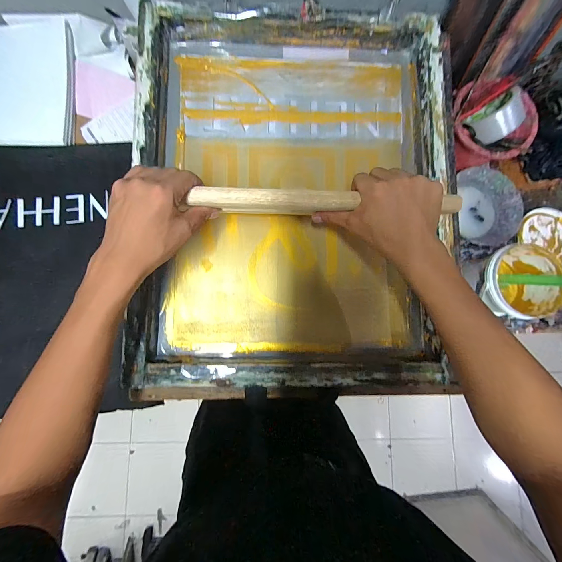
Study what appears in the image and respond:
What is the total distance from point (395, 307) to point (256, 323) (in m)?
0.21

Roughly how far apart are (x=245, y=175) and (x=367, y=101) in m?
0.23

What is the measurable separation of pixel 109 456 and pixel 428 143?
1686mm

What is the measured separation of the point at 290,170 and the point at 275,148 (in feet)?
0.14

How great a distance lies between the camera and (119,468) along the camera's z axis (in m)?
1.27

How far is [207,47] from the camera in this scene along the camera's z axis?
0.41 metres

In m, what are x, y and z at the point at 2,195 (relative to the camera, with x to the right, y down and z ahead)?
(-0.563, -0.173, 0.509)

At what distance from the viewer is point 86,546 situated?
3.746 feet

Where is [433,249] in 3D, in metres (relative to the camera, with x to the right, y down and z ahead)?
(0.160, -0.035, 0.293)

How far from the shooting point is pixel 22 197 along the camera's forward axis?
1.670ft

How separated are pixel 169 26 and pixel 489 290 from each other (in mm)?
666

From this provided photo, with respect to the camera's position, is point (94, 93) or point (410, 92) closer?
point (410, 92)

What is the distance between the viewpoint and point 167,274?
1.286 feet

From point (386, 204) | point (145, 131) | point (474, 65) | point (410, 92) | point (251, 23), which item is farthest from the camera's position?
point (474, 65)

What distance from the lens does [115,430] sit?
54.50 inches

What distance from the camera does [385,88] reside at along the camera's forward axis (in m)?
0.44

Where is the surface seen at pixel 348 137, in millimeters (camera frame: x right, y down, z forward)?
(107, -232, 431)

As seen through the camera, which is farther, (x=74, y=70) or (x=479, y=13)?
(x=74, y=70)

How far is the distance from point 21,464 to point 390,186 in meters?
0.43

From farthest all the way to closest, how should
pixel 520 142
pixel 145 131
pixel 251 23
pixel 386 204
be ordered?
1. pixel 520 142
2. pixel 251 23
3. pixel 145 131
4. pixel 386 204

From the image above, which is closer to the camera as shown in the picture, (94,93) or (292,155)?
(292,155)

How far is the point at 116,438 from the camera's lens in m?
1.38

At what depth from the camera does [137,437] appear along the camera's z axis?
122.2 centimetres
